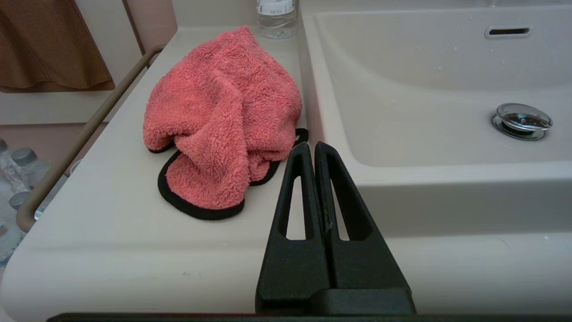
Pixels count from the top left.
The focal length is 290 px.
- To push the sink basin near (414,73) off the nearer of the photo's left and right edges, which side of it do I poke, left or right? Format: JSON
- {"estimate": "left"}
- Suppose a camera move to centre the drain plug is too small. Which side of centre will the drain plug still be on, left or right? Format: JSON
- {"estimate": "right"}
